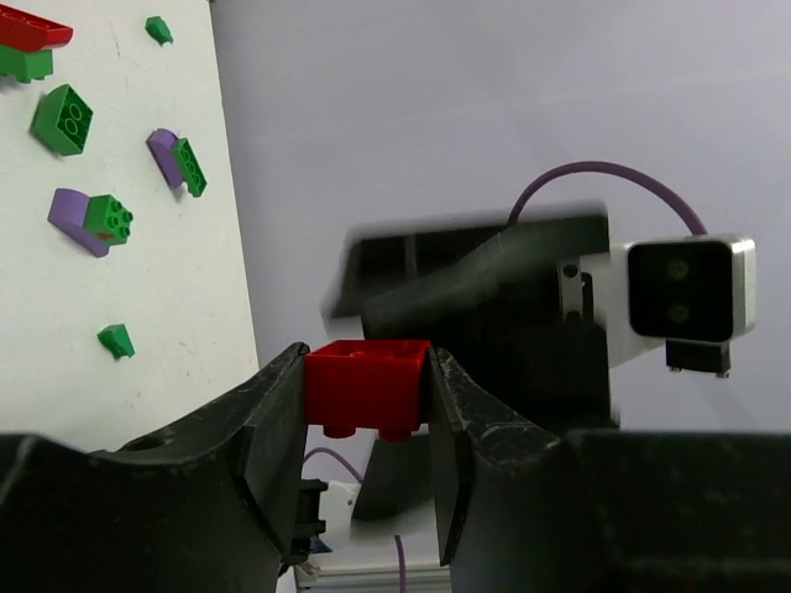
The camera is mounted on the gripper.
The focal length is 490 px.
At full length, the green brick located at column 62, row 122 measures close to 57mm.
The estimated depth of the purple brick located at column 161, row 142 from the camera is 549mm.
